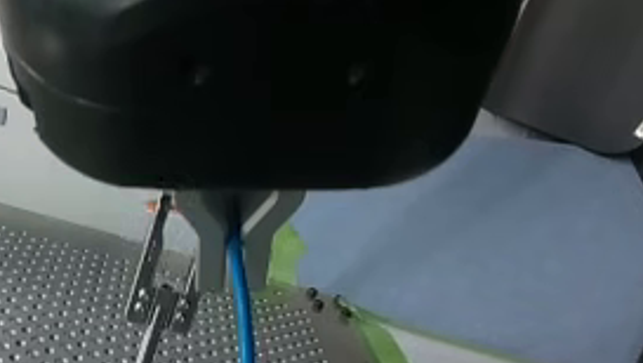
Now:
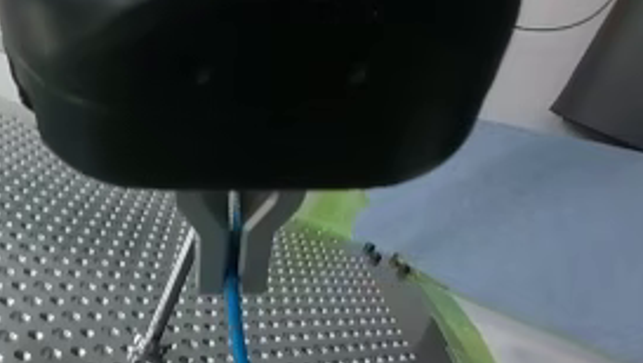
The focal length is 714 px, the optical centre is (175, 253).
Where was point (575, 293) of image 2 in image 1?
[513, 300]
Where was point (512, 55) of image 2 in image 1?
hidden
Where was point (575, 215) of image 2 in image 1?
[509, 218]
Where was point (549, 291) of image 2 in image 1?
[489, 300]
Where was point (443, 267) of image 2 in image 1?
[388, 288]
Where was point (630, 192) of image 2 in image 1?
[559, 187]
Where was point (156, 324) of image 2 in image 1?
out of view
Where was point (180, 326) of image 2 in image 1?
out of view
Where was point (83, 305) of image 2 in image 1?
out of view
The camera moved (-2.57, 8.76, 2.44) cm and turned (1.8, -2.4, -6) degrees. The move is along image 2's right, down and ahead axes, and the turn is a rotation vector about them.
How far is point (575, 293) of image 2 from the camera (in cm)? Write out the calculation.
In image 1: (513, 300)
Lens distortion: small
Without the rotation = (513, 300) rotated by (-1.8, 2.4, 6) degrees = (543, 361)
Disparity in y = 361 - 293 = 68 px
Pixels from centre = 361 - 253 = 108 px
Depth = (focal length × move down - pixels from centre × move ahead) / disparity = (714 × 8.76 - 108 × 2.44) / 68 = (6254.64 - 263.52) / 68 = 5991.12 / 68 = 88.1 cm
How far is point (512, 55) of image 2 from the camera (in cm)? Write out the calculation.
In image 1: hidden, so can't triangulate
Depth by eye ≈ 125.6 cm
